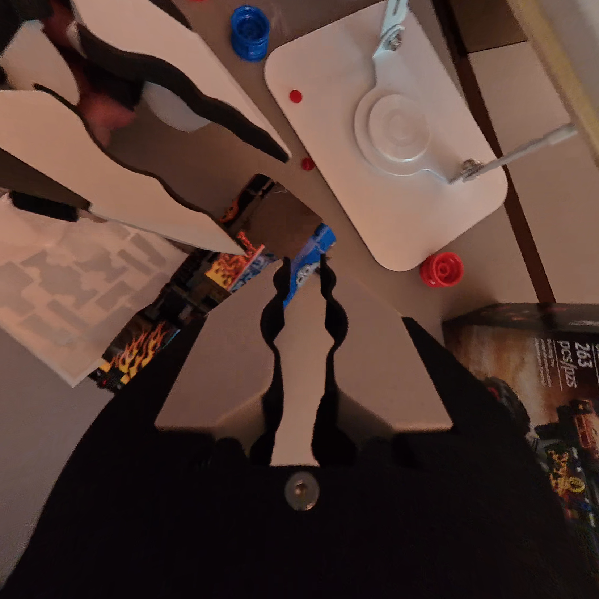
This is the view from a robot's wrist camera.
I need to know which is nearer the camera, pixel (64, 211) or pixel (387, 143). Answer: pixel (64, 211)
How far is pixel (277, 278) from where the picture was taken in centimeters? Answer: 11.6 centimetres
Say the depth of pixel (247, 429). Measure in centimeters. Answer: 7.0 centimetres
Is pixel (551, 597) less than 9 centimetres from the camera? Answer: yep
